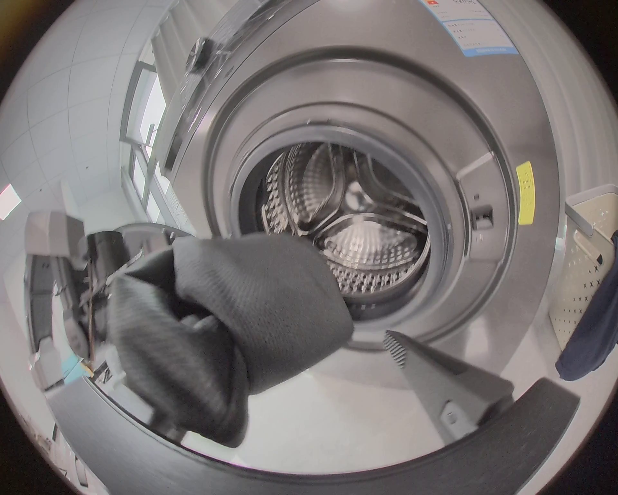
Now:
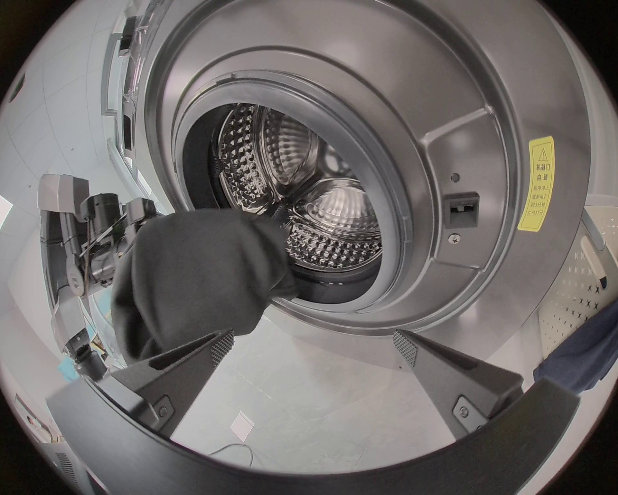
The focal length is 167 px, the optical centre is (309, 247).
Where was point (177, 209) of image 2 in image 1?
[214, 232]
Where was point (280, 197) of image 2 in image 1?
[301, 233]
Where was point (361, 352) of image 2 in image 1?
[392, 375]
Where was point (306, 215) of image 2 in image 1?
[325, 250]
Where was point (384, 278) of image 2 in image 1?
[430, 281]
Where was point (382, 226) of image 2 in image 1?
[432, 235]
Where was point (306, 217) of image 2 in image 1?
[325, 252]
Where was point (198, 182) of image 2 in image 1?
[247, 207]
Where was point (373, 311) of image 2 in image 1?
[415, 320]
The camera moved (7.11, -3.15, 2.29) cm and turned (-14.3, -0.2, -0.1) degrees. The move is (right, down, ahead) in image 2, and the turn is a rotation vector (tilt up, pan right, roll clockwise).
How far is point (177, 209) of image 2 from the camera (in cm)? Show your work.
Match in image 1: (214, 232)
Lens distortion: too large to triangulate
Estimated depth ≈ 28.4 cm
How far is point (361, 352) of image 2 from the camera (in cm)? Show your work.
Match in image 1: (392, 375)
Lens distortion: too large to triangulate
Estimated depth ≈ 34.3 cm
